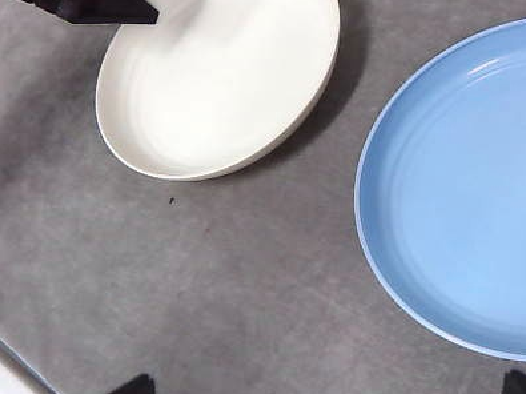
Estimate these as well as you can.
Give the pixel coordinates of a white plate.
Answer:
(219, 57)
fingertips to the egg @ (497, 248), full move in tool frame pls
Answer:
not in frame
